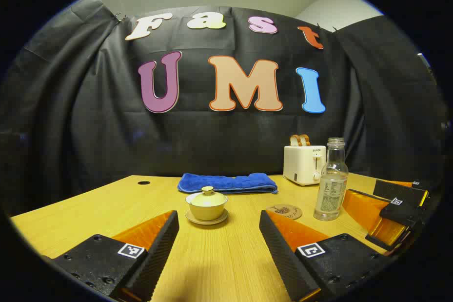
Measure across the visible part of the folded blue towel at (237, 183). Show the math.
Physical span ~ 31.5 cm
Edge pixels: (178, 183), (275, 183)
Span in pixels = 275 - 178 = 97 px
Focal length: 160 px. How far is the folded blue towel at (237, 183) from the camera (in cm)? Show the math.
Distance from the camera = focal length * physical span / span in pixels = 160 * 31.5 / 97 = 52.0 cm
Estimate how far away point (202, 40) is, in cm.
62.9
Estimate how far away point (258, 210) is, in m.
0.333
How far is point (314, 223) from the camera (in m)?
0.228
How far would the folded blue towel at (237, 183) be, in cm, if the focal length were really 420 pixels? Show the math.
Distance from the camera = focal length * physical span / span in pixels = 420 * 31.5 / 97 = 136.4 cm
